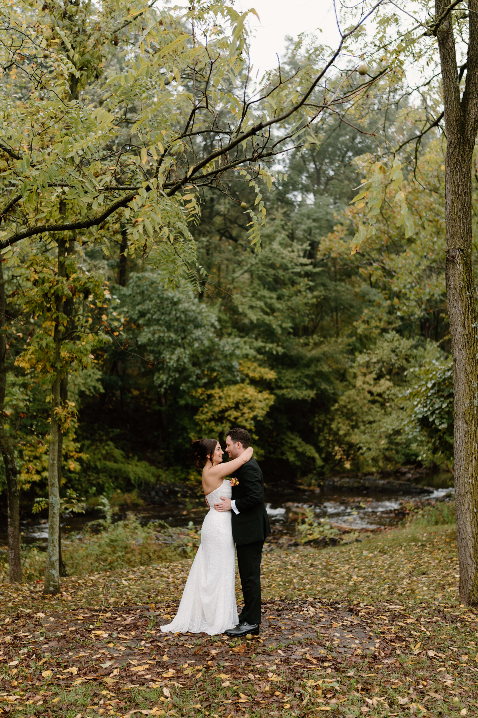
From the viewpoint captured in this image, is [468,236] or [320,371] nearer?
[468,236]

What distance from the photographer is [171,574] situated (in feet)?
30.3

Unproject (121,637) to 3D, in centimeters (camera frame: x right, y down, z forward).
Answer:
(-110, 261, 504)

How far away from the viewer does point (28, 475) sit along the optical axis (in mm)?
10078

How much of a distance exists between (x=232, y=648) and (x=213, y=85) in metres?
4.65

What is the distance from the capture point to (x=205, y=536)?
5.31 m

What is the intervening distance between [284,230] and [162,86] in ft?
66.6

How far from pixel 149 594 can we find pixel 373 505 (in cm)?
1228

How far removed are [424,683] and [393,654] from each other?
607 mm

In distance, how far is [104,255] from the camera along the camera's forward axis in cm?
1794

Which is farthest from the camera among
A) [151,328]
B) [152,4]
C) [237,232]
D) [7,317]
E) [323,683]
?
[237,232]

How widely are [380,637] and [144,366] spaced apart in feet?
62.1

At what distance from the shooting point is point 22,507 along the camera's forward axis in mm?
16297

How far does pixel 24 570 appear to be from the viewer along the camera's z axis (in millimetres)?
9602

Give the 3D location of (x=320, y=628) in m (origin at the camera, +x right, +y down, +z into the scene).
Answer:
(0.82, 2.72, 5.42)

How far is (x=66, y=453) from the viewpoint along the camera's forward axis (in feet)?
33.9

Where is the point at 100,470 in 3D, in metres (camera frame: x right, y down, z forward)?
(-5.07, 4.08, 19.66)

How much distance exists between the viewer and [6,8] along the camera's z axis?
5777mm

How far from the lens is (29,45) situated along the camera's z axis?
6.89 metres

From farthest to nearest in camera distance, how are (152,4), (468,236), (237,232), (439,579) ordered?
(237,232) > (439,579) > (468,236) > (152,4)

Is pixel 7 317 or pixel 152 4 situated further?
pixel 7 317

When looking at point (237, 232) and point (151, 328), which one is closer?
point (151, 328)

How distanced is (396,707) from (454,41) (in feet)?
23.0
